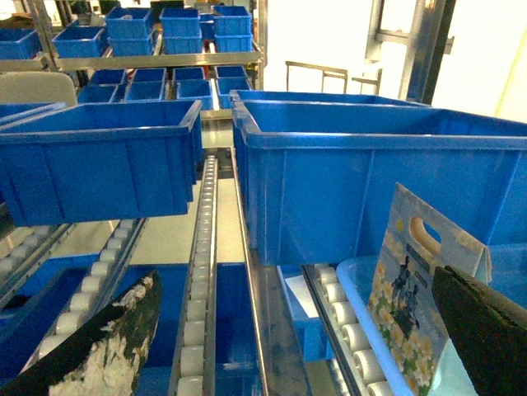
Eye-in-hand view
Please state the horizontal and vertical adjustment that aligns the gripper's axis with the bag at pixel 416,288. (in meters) 0.112 meters right; 0.132 meters down.
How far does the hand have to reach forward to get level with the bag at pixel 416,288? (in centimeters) ~13.2 centimeters.
